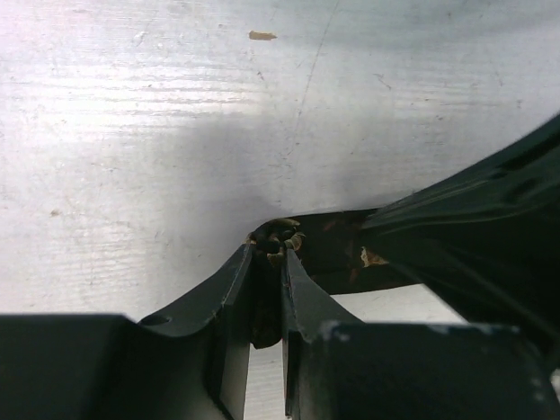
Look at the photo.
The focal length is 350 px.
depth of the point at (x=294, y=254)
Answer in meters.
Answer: I'd estimate 0.132 m.
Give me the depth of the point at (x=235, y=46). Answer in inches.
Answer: Looks like 6.3 in.
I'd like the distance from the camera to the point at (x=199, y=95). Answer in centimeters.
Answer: It's about 16.1 cm away.
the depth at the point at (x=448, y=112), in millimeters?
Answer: It's roughly 188 mm from the lens.
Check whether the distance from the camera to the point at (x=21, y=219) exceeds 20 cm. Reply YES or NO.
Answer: NO.
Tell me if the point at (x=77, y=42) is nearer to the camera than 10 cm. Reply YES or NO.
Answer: NO.
